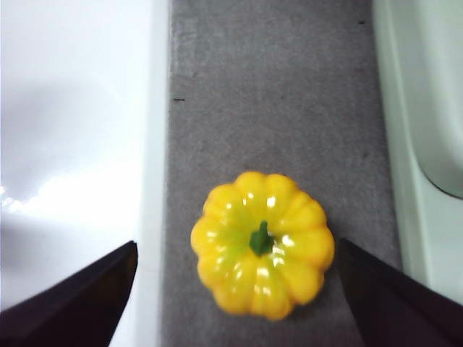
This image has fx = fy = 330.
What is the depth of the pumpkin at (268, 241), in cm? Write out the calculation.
Real size: about 7.6 cm
Opposite edges: (199, 277), (324, 214)
Apparent size = sqrt((324 - 199)^2 + (277 - 214)^2) = 140 px
Distance from the camera = focal length * real size / apparent size = 330 * 7.6 / 140 = 17.9 cm
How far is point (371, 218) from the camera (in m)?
0.221
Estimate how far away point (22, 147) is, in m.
0.238
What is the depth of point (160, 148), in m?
0.236
